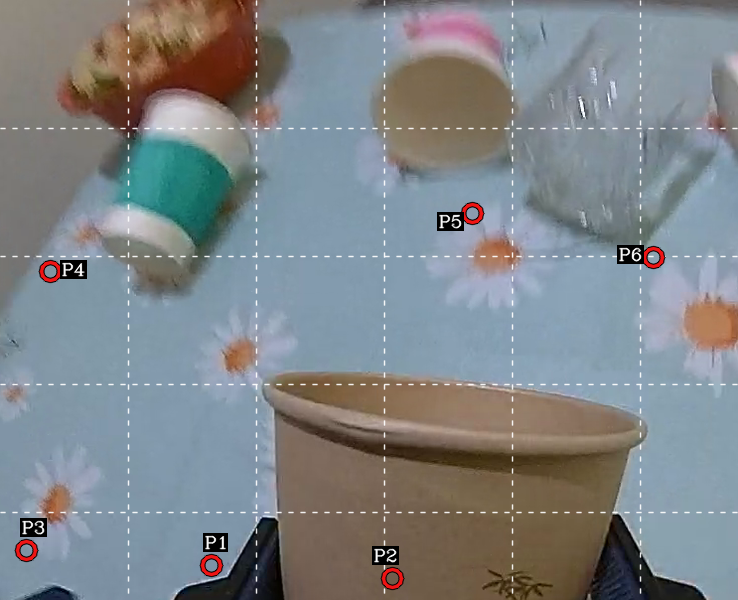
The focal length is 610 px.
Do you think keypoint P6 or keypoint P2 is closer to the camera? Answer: keypoint P2
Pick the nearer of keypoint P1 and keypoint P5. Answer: keypoint P1
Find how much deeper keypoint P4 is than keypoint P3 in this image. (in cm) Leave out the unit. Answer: 14.0
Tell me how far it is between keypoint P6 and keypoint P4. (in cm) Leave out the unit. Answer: 40.3
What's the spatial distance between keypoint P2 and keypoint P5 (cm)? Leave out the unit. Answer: 24.6
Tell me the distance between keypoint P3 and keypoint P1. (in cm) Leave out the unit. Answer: 13.1
